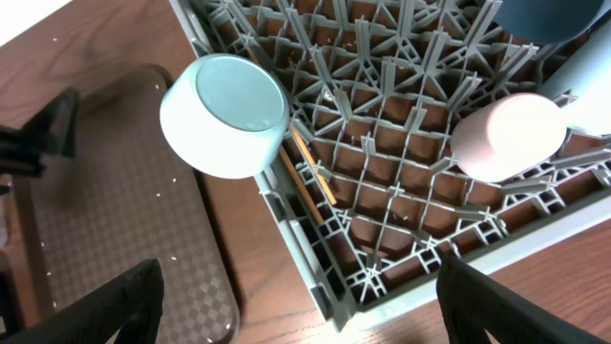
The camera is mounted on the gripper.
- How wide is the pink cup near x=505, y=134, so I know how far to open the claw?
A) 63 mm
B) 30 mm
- A)
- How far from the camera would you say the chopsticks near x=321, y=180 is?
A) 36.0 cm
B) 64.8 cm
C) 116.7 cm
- A)
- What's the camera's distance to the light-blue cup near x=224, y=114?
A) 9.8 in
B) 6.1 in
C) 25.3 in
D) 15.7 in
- A)
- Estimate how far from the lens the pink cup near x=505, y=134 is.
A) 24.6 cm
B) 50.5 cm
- A)
